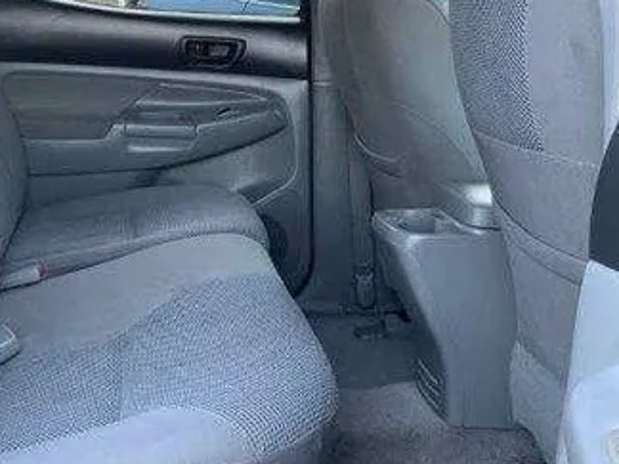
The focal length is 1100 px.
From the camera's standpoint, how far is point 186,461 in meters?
1.19

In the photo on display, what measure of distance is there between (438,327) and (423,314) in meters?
0.04

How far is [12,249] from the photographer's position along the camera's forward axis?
222cm

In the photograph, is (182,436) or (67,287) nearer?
(182,436)

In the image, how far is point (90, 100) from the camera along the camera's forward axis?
273cm

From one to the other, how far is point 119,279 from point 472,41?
82 cm

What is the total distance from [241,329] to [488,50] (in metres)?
0.52

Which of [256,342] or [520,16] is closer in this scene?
[520,16]

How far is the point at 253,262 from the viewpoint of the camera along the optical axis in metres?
1.90

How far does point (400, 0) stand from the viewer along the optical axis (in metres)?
2.07

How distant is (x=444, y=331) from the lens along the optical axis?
185 cm

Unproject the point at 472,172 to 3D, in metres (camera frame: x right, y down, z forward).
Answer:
(0.28, -0.10, 1.93)

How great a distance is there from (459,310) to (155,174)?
1166 mm

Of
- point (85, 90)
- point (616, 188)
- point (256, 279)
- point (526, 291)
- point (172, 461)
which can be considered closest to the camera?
point (616, 188)

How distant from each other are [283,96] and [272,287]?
3.53ft

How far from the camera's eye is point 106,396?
1.37 metres

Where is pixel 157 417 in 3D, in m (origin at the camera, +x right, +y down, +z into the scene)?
(-0.17, 0.21, 1.26)

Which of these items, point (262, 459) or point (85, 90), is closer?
point (262, 459)

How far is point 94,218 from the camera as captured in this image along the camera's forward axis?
236 centimetres

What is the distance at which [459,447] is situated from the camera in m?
1.83

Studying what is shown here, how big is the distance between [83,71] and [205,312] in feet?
4.23

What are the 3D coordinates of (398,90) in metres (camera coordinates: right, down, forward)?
(0.16, -0.26, 2.07)

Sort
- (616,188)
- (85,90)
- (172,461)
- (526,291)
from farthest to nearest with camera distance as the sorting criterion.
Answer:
(85,90), (526,291), (172,461), (616,188)
